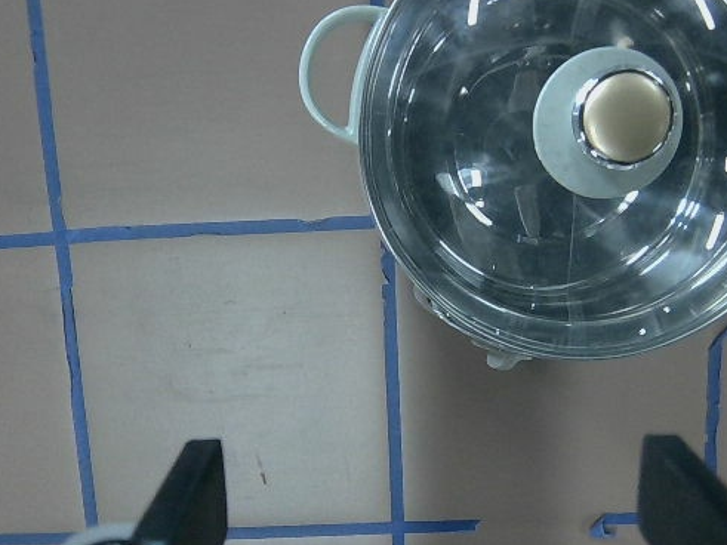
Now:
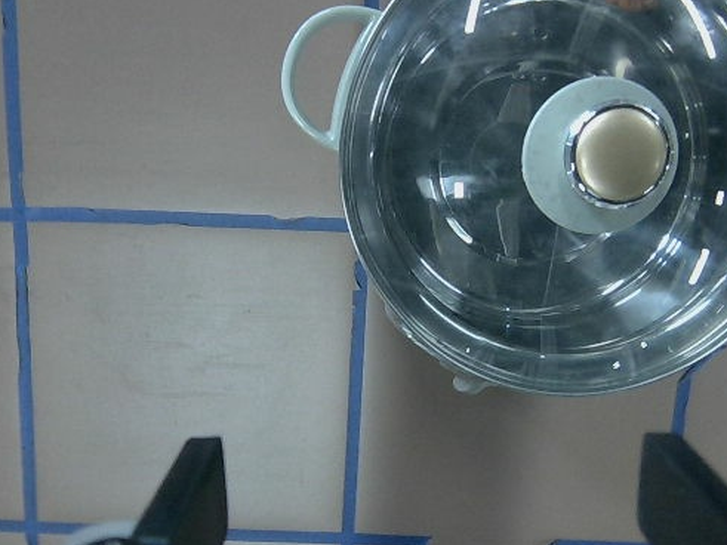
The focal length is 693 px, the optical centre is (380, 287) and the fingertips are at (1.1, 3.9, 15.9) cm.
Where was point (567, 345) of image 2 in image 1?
[594, 313]
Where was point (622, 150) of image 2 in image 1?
[628, 112]
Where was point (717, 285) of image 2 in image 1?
out of view
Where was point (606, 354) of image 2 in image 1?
[631, 318]
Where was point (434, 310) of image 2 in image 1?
[460, 288]
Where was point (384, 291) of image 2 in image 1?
[411, 271]
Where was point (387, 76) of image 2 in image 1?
[398, 67]
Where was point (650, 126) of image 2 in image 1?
[652, 88]
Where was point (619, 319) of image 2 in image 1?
[643, 286]
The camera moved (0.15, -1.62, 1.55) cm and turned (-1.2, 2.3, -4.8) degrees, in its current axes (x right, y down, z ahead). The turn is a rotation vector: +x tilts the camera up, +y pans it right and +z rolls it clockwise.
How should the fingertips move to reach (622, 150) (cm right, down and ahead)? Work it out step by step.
Same point in image 1: (628, 112)
Lens distortion: small
With the camera's turn undone = (628, 112) rotated by (1.2, -2.3, 4.8) degrees = (612, 119)
Disparity in y = 119 - 150 = -31 px
Pixels from centre = 119 - 287 = -168 px
Depth = (focal length * move down - pixels from centre * move ahead) / disparity = (693 * (-1.62) - (-168) * 1.55) / (-31) = (-1122.66 - (-260.4)) / (-31) = -862.26 / (-31) = 27.8 cm
Right of the camera = (x - centre x) * depth / focal length = (622 - 380) * 27.8 / 693 = 9.7 cm
Down from the camera = (y - centre y) * depth / focal length = (150 - 287) * 27.8 / 693 = -5.5 cm
From the fingertips = (right, down, depth) - fingertips = (9.7, -5.5, 27.8) - (1.1, 3.9, 15.9) = (8.6, -9.4, 11.9) cm
If I closed now, would that point be between the fingertips? no
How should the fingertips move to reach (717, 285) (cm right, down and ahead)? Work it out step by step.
Same point in image 1: out of view, so can't triangulate
Depth by eye ~ 36.3 cm
Right of the camera = (x - centre x) * depth / focal length = (717 - 380) * 36.3 / 693 = 17.7 cm
Down from the camera = (y - centre y) * depth / focal length = (285 - 287) * 36.3 / 693 = -0.1 cm
From the fingertips = (right, down, depth) - fingertips = (17.7, -0.1, 36.3) - (1.1, 3.9, 15.9) = (16.6, -4.0, 20.4) cm
If I closed now, would that point be between the fingertips? no
